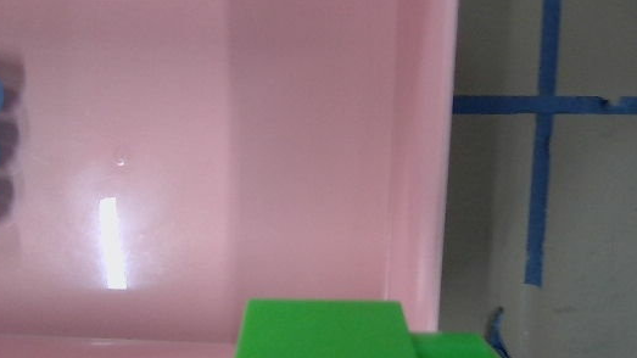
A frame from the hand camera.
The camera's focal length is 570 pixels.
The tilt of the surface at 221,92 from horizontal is 0°.
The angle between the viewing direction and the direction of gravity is 4°.
